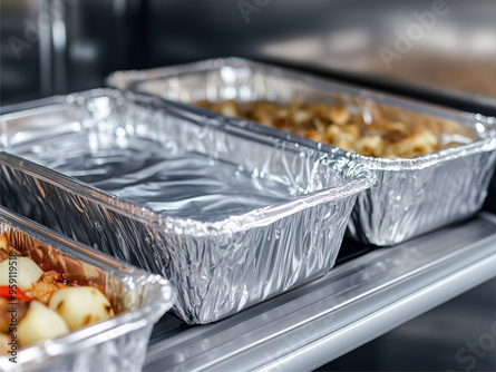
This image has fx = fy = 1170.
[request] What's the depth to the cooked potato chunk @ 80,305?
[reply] That's 547 millimeters.
